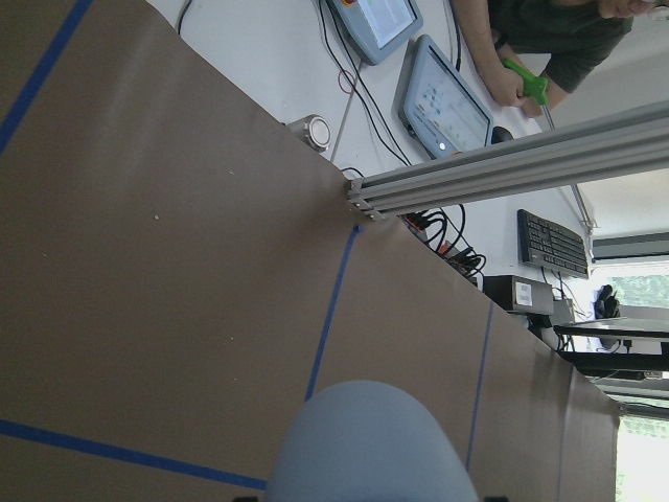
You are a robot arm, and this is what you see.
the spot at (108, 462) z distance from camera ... 43.4 centimeters
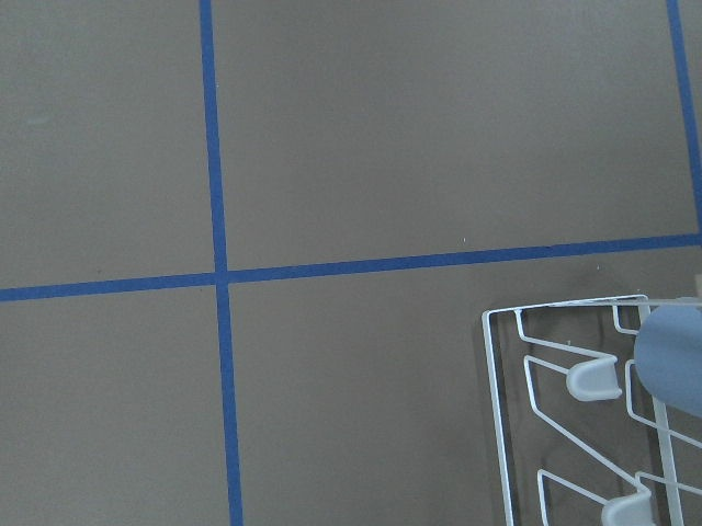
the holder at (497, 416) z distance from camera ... 40.7 centimeters
